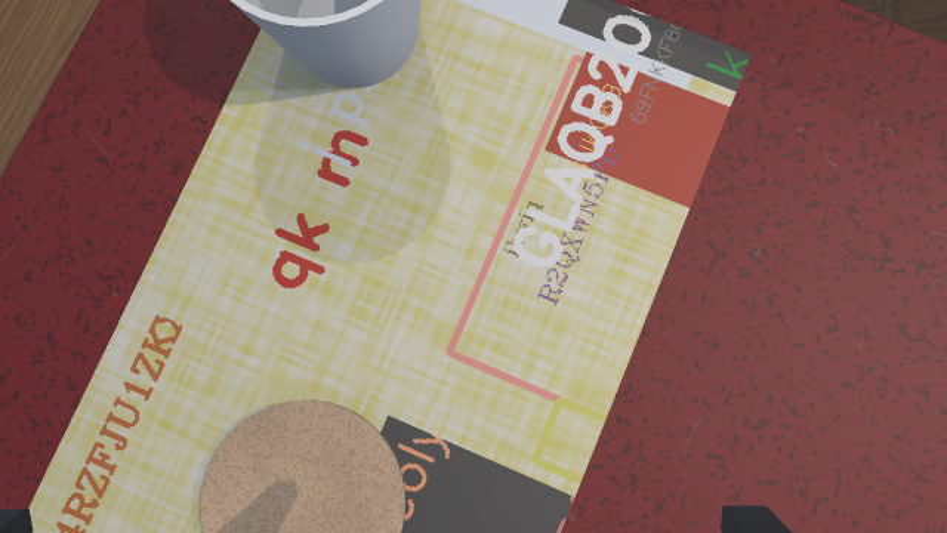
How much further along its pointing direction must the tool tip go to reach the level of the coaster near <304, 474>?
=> approx. 206 mm
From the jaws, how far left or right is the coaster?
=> 58 mm to the left
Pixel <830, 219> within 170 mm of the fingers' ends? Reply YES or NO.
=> NO
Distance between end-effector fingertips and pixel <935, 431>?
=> approx. 316 mm
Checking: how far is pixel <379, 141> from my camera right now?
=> approx. 388 mm
